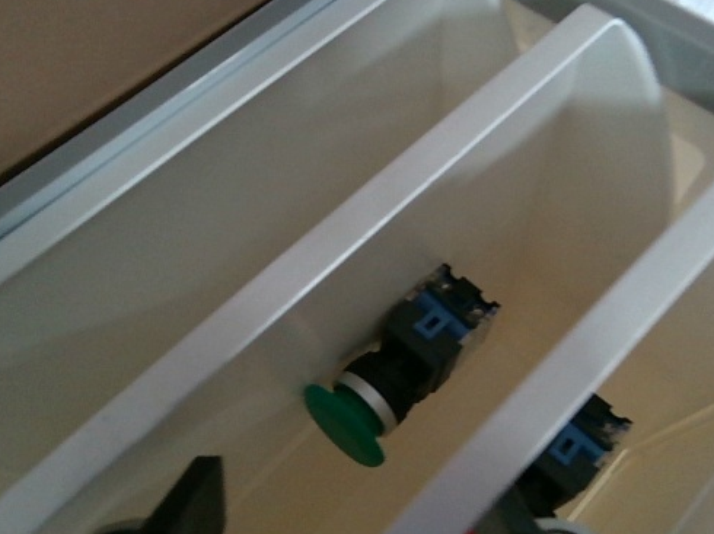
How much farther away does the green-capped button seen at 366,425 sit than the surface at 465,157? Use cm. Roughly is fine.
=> About 5 centimeters.
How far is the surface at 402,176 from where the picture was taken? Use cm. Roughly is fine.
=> About 15 centimeters.
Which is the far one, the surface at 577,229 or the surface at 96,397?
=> The surface at 577,229.
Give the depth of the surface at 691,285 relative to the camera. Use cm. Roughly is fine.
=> About 22 centimeters.
